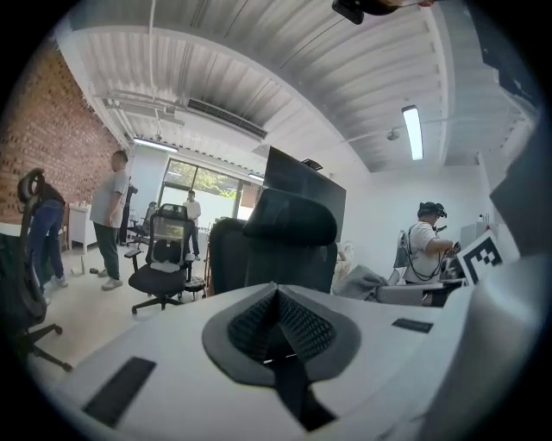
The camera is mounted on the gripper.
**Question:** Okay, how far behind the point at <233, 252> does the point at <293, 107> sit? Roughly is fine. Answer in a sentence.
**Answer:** Depth-wise, the point at <293, 107> exceeds the point at <233, 252> by 1.6 meters.

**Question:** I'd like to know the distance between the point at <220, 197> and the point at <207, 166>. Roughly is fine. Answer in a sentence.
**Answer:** A straight line from the point at <220, 197> to the point at <207, 166> would be 1.3 meters long.

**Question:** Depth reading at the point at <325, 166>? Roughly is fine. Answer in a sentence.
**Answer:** The point at <325, 166> has a depth from the camera of 4.3 meters.

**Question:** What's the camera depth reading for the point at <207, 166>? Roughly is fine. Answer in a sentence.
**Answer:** The point at <207, 166> appears at a camera distance of 4.4 meters.

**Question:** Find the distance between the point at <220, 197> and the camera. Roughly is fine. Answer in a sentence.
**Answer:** Seen from the camera, the point at <220, 197> lies at a depth of 4.8 meters.

